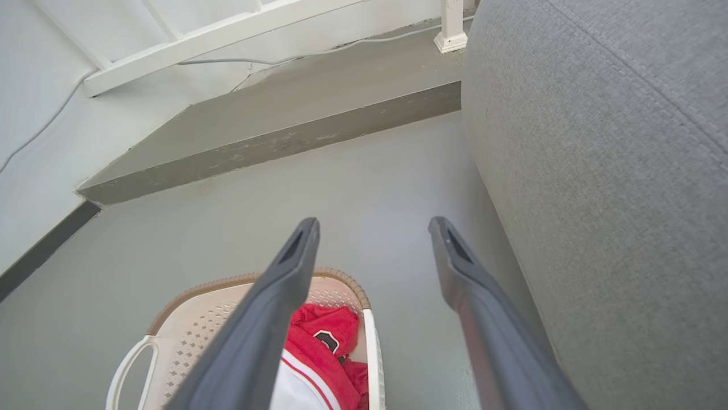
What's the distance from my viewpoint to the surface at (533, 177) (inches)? 8.8
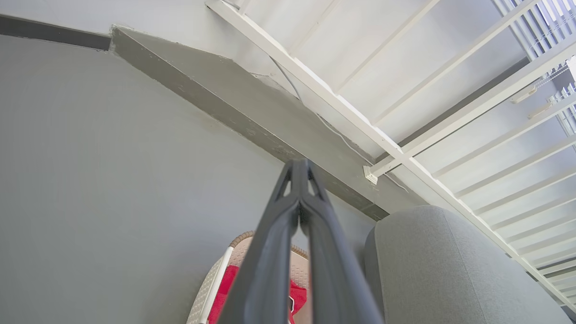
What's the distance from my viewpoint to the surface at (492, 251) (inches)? 22.9
